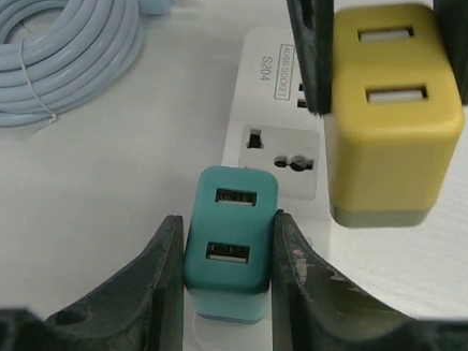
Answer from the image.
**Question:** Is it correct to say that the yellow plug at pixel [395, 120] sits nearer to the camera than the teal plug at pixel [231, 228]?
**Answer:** yes

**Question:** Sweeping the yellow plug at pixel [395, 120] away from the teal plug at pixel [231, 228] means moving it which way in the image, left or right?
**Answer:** right

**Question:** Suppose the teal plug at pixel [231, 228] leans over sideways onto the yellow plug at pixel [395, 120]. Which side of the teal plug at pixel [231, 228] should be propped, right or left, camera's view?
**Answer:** right

